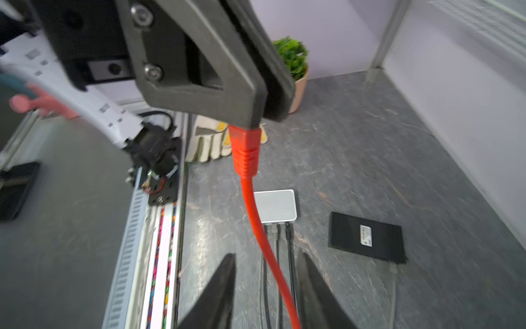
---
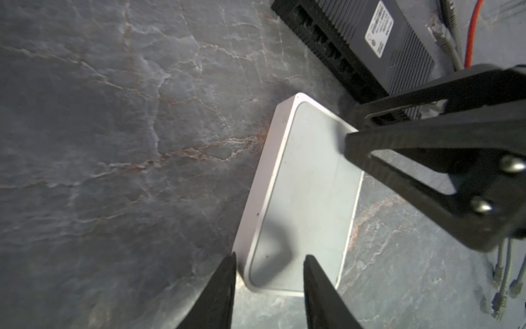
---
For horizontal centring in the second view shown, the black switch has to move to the left.
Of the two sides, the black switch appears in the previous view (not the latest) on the right.
